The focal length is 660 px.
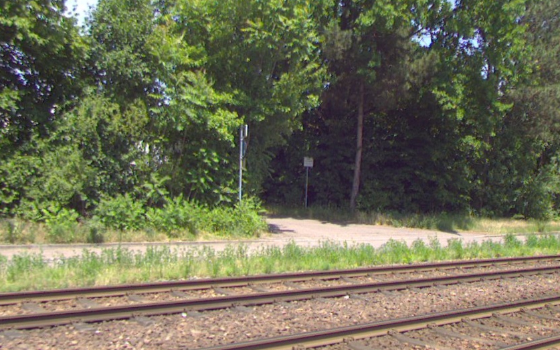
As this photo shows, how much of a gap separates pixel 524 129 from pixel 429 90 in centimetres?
1119

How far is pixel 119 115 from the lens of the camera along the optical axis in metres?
18.3

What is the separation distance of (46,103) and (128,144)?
121 inches

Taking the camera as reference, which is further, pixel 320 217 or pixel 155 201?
pixel 320 217

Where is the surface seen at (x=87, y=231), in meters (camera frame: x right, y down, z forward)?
(-4.94, 1.39, 16.88)

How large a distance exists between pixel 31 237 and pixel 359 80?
17132 mm

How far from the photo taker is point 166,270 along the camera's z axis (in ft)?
35.7

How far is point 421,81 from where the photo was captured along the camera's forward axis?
90.8 feet

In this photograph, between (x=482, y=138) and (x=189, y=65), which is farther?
(x=482, y=138)

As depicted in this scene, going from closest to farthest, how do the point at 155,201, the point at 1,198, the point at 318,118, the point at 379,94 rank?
the point at 1,198 → the point at 155,201 → the point at 379,94 → the point at 318,118

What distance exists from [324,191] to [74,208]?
649 inches

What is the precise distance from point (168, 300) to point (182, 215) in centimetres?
1043

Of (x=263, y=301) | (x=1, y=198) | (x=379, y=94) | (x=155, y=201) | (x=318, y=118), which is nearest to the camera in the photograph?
(x=263, y=301)

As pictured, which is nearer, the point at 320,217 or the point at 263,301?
the point at 263,301

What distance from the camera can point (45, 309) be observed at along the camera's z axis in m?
7.85

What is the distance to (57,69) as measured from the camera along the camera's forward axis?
21409 mm

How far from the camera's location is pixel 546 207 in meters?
35.0

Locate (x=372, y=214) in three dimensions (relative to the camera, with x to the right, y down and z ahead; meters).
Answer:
(4.35, 1.79, 31.22)

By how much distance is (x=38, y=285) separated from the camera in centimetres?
922

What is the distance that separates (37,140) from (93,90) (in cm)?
229

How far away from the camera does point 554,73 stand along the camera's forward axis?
32.7 m

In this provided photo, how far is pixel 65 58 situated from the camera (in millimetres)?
19318

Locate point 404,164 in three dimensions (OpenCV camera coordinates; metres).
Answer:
(6.35, -0.49, 34.02)
